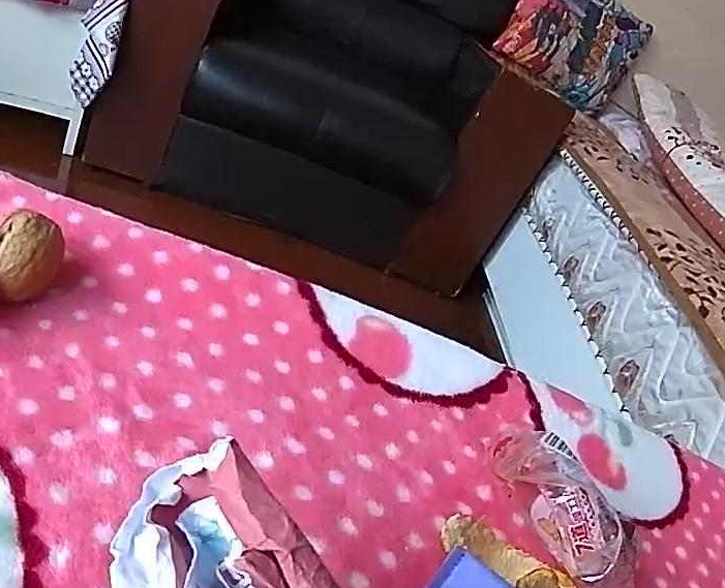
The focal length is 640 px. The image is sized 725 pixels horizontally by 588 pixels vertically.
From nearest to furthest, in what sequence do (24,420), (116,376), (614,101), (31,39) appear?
(24,420), (116,376), (31,39), (614,101)

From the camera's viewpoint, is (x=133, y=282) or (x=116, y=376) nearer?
(x=116, y=376)

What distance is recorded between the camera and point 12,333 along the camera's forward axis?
0.211 metres

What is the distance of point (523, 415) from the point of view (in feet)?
0.997

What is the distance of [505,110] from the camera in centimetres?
124.2

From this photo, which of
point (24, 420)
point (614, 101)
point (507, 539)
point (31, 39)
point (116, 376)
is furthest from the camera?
point (614, 101)

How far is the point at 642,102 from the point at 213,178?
107.4 cm

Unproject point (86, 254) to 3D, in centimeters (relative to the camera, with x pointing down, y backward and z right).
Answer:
(-2.1, -25.5, -11.6)

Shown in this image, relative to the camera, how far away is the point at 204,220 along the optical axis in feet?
4.320

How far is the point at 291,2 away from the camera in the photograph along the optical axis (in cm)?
150.2

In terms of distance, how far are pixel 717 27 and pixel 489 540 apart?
202.9cm

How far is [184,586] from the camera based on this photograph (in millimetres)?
112

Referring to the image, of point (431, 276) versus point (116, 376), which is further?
point (431, 276)

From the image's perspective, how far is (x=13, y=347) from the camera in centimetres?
20.6

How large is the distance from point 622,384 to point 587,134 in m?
0.749

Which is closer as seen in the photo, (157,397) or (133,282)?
(157,397)

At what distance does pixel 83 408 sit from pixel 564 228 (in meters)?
1.117

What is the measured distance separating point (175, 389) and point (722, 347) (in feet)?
2.278

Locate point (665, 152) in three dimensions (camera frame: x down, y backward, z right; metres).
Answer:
(-0.362, -1.344, 0.689)

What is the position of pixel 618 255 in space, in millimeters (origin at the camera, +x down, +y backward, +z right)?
(-79, -991, 416)

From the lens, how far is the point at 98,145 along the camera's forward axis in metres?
1.271

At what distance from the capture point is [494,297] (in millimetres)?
1371

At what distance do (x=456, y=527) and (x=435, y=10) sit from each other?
1628 millimetres
